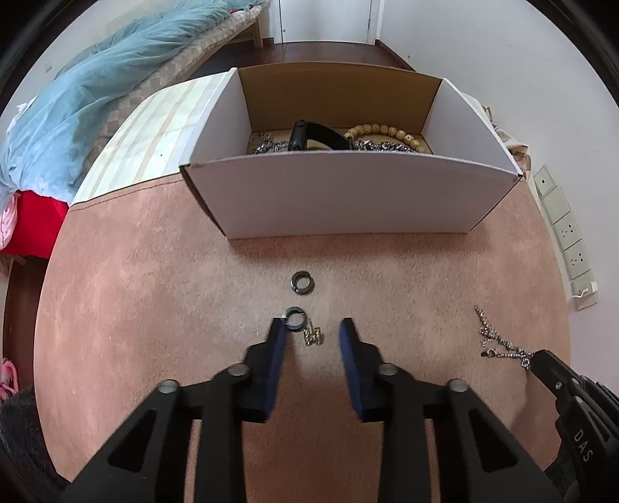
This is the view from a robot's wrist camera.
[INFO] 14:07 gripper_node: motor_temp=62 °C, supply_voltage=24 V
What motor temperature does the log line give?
62 °C
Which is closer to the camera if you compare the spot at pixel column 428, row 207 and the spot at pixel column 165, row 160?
spot at pixel column 428, row 207
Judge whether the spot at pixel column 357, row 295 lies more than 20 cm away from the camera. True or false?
false
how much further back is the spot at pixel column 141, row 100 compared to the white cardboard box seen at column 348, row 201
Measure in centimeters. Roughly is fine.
21
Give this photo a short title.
Gripper over small jewelry
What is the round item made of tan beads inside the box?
A beaded bracelet
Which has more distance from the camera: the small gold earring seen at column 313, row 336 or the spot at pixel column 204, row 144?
small gold earring seen at column 313, row 336
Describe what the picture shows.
A black gripper reaches over a brownish-pink tabletop with small rings and other jewelry on it, in front of an open white box holding more accessories.
